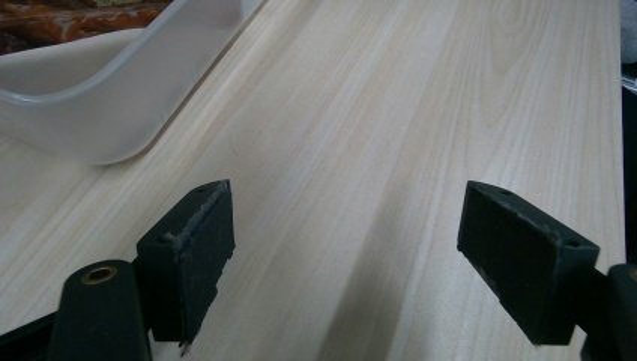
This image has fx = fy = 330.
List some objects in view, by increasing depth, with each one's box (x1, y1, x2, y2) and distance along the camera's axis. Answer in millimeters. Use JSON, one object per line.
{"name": "white plastic container", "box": [0, 0, 260, 164], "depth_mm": 105}
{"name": "brown snack package", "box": [0, 3, 167, 47], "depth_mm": 151}

